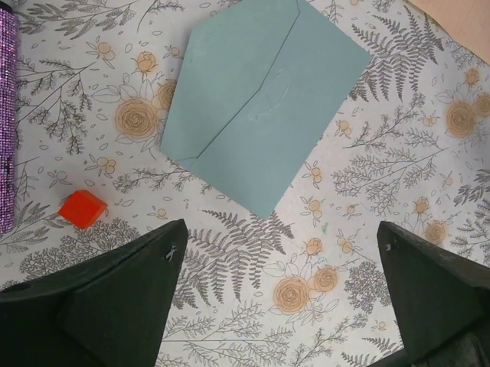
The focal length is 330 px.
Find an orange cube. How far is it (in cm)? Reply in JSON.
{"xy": [82, 209], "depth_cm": 28.5}
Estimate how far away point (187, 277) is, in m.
0.33
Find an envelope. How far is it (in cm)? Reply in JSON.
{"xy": [265, 115], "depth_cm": 34.3}
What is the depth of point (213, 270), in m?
0.33
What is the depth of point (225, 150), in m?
0.33
